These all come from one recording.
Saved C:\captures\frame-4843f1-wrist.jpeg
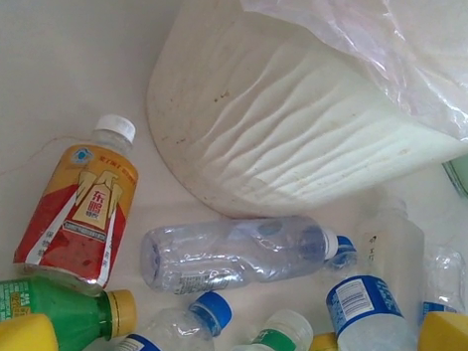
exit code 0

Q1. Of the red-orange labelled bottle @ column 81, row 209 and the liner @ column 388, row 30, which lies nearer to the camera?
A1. the liner

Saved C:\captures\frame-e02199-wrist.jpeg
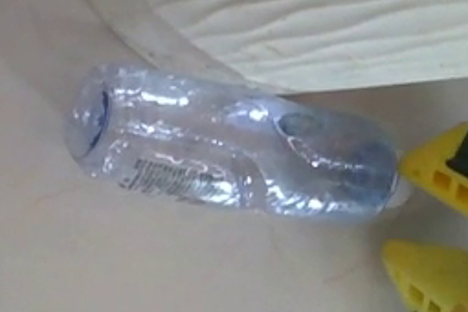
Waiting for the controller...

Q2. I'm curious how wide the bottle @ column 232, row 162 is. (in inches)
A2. 2.0 inches

